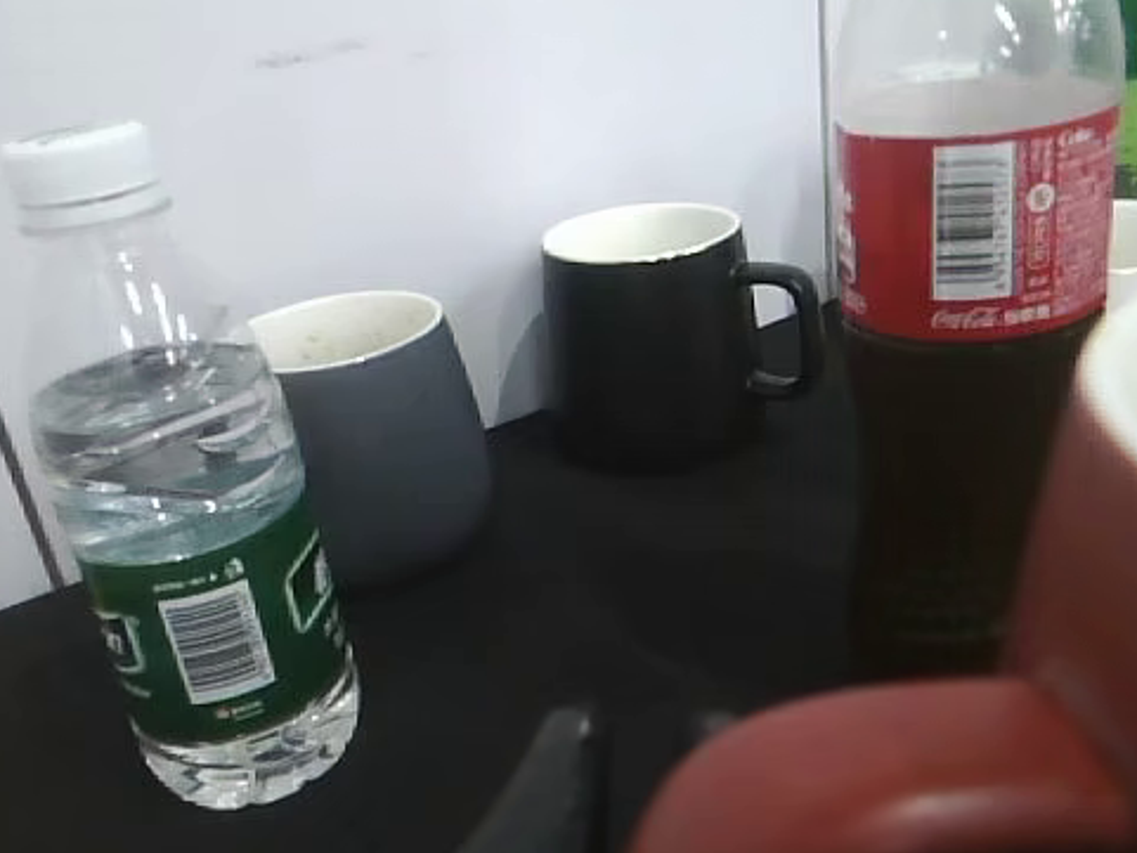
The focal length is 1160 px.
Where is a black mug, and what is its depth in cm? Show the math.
Pixel: (665, 386)
Edge pixels: (551, 346), (822, 324)
Apparent span = sqrt((822 - 551)^2 + (346 - 324)^2) = 272 px
True span: about 10.3 cm
Depth = focal length * true span / apparent span = 1160 * 10.3 / 272 = 43.9 cm
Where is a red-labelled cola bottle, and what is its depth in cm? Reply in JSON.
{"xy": [979, 62], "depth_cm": 23.4}
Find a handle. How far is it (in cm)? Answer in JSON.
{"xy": [769, 386], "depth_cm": 44.6}
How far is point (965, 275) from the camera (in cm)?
24.2
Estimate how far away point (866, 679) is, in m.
0.307
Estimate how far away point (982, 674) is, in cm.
28.4
